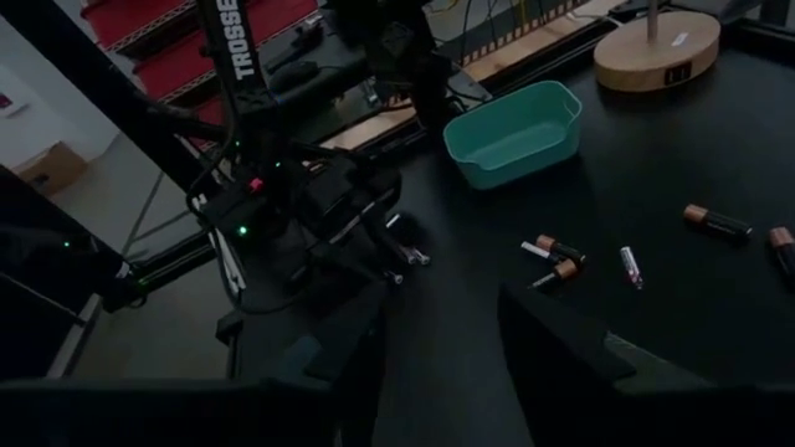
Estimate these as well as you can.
the copper-topped battery at [733, 229] along-axis offset from the jaw tips: 21.8 cm
the copper-topped battery at [733, 229] L/R of the fingertips: right
